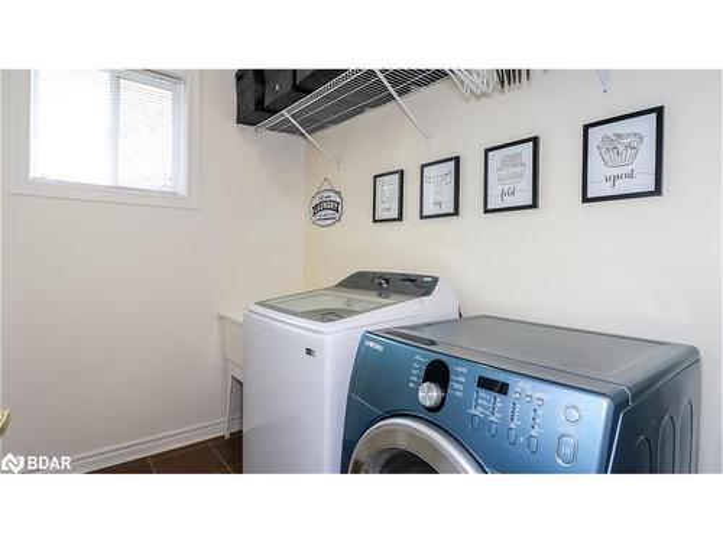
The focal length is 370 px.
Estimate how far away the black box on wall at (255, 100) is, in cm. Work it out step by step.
Edges: (253, 69), (254, 126)
Physical size ≈ 36.1 cm
Size in the image = √((254 − 253)² + (126 − 69)²) = 57 px
Distance = focal length × physical size ÷ size in the image = 370 × 36.1 ÷ 57 = 234.3 cm
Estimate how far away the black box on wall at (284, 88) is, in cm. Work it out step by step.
Edges: (280, 69), (280, 111)
Physical size ≈ 23.5 cm
Size in the image = 111 − 69 = 42 px
Distance = focal length × physical size ÷ size in the image = 370 × 23.5 ÷ 42 = 207.0 cm
